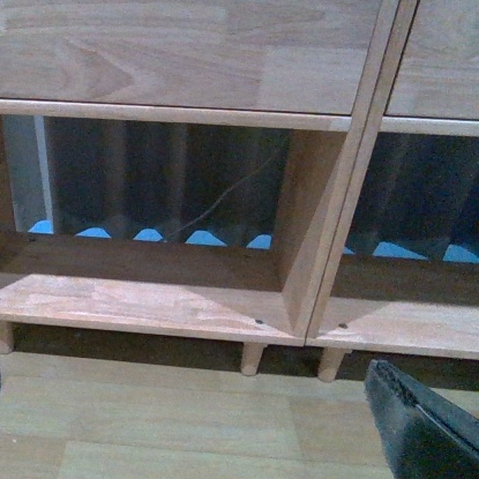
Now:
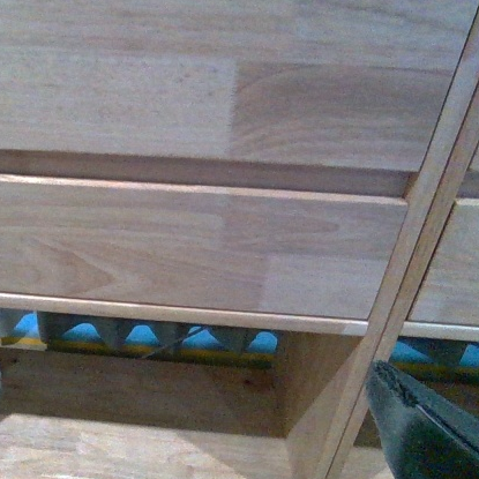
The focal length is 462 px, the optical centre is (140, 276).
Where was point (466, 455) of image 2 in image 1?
on the gripper
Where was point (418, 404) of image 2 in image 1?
on the gripper
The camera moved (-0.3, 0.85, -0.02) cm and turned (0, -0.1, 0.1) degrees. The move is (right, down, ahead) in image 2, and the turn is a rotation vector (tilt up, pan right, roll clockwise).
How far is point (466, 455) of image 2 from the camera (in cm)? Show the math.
Same point in image 1: it moves with the camera, so can't triangulate
Depth ≈ 7.4 cm
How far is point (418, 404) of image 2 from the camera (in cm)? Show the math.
Same point in image 1: it moves with the camera, so can't triangulate
Depth ≈ 8.5 cm
